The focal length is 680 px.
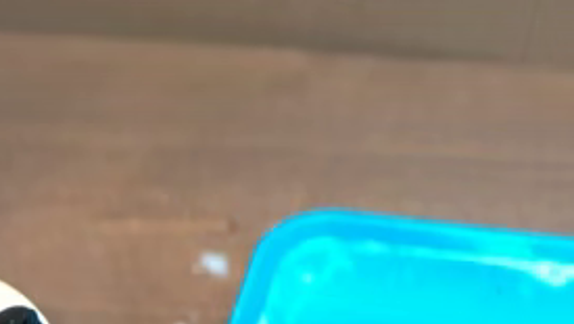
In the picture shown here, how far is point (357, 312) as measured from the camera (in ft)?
1.31

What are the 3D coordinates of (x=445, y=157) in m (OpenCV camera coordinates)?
(0.124, -0.003, 0.521)

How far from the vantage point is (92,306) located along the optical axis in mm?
415

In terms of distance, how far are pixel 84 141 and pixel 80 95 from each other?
0.07m

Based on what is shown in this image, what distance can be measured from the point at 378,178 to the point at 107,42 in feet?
1.07

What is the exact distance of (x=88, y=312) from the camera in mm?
411

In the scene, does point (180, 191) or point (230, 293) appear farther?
point (180, 191)

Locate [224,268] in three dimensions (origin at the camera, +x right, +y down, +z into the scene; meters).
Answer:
(-0.037, 0.065, 0.436)

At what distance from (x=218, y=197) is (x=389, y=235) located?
0.414 feet

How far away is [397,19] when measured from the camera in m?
0.64

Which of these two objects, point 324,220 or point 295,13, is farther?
point 295,13

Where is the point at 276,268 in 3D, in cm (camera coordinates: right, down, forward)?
(-0.5, 6.4, 42.7)

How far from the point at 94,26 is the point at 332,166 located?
335mm

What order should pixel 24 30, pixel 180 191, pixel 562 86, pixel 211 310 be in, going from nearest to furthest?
pixel 211 310 < pixel 180 191 < pixel 562 86 < pixel 24 30

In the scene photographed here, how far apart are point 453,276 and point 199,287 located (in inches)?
6.10

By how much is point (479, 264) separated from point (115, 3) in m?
0.45

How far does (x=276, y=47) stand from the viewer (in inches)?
27.00

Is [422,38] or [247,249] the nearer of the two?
[247,249]

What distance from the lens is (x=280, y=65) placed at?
64.0 cm

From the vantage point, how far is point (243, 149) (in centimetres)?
53.6

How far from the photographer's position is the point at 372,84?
614 mm

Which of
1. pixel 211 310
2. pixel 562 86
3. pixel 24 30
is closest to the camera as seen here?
pixel 211 310

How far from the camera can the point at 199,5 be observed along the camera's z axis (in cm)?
67.5
